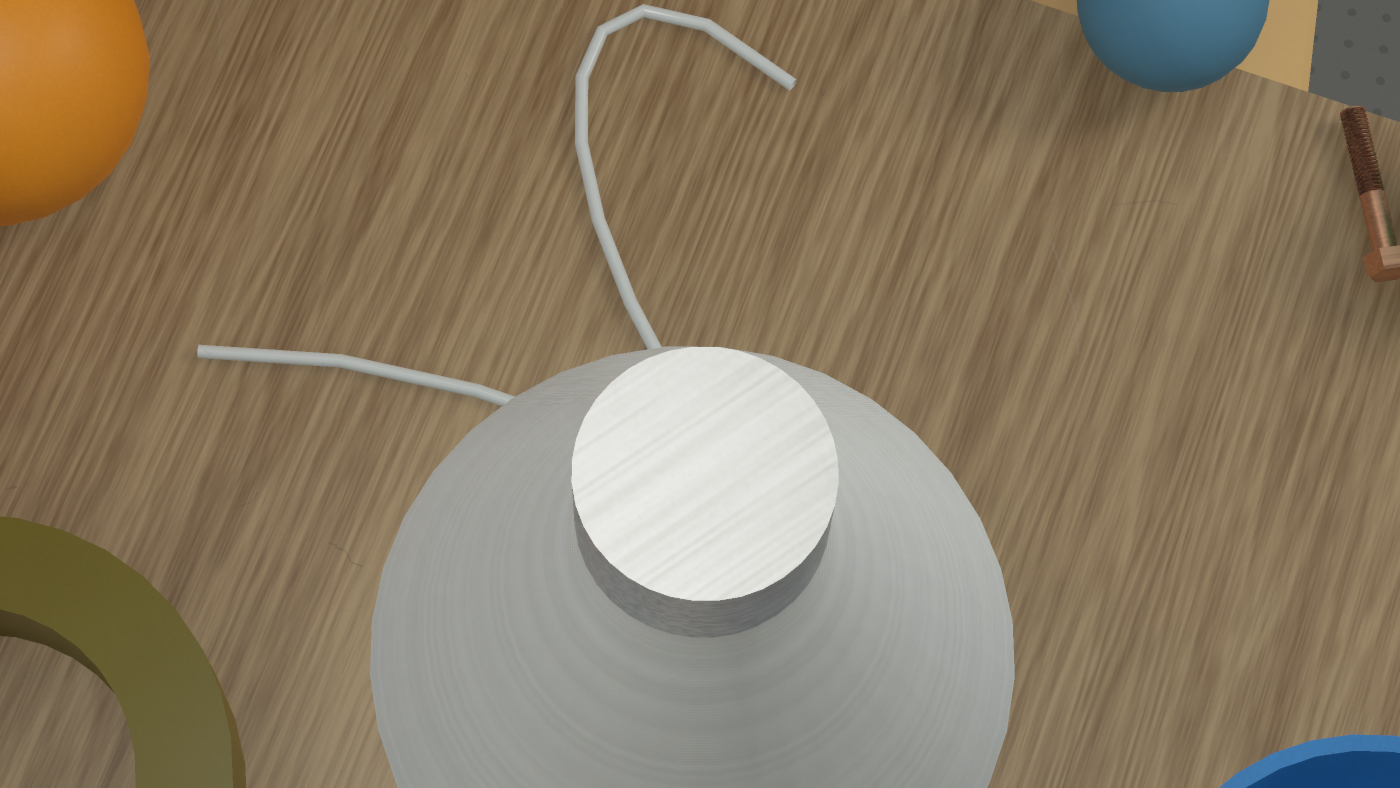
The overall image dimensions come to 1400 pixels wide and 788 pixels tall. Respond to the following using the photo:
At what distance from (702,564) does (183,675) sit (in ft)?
1.016

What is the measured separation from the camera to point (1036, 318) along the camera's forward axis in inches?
26.86

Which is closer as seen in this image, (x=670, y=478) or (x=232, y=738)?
(x=670, y=478)

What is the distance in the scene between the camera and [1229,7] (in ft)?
2.188

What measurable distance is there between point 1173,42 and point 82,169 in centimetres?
23.8

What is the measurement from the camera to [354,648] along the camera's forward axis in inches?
25.75

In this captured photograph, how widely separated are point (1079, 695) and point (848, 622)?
0.958ft

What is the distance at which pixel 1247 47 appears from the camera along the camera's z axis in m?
0.677

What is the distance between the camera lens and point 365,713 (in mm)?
650

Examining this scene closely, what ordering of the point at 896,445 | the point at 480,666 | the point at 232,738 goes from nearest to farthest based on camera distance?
the point at 480,666 → the point at 896,445 → the point at 232,738

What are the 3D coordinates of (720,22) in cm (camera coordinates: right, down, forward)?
(0.5, -8.6, 70.5)

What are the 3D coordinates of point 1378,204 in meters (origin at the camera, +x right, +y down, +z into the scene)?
(0.152, -0.043, 0.685)

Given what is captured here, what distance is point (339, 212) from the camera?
0.687 m

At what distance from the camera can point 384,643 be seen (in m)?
0.411

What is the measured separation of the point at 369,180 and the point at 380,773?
0.447 ft

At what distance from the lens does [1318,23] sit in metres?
1.498

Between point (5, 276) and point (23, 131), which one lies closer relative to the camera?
point (23, 131)
